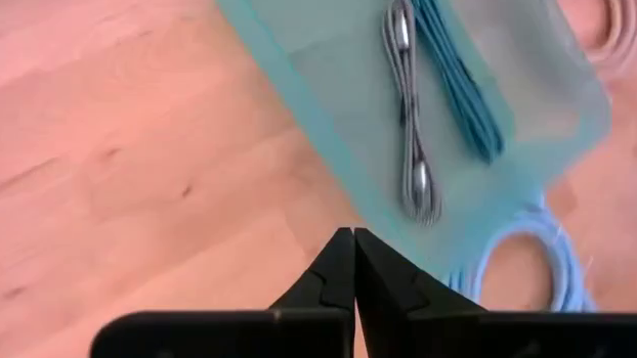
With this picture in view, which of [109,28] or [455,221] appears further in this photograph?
[455,221]

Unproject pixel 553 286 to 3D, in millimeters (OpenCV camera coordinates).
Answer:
(216, 99, 300)

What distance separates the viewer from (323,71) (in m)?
0.246

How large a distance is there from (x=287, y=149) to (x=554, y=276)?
0.270 meters

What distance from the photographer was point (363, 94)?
0.832ft

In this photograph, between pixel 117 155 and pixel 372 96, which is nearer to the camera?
pixel 117 155

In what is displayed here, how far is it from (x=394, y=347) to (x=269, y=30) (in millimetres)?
226

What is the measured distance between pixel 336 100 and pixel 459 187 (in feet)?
0.417

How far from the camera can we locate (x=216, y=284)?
225mm

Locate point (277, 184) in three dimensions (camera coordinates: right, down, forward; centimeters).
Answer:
(-2.9, 0.4, 23.6)

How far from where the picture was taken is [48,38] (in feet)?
0.655

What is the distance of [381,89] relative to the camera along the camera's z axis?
25.8 centimetres

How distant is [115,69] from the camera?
20.9cm

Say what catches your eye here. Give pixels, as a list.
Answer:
- grey braided USB cable (410, 128)
- teal cable (456, 76)

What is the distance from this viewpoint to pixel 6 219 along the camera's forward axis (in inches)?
7.64

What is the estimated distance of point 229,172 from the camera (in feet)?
0.747

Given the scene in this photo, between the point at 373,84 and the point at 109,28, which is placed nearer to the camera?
the point at 109,28

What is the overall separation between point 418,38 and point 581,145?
7.71 inches
